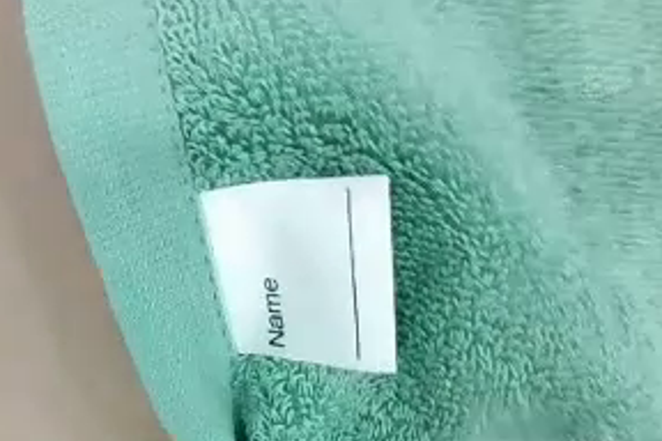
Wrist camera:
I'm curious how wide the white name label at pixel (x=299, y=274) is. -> Approx. 2.9 cm
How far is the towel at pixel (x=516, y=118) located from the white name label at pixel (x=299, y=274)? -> Approx. 4.9 cm
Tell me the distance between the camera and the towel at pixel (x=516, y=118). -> Approx. 13.8 cm
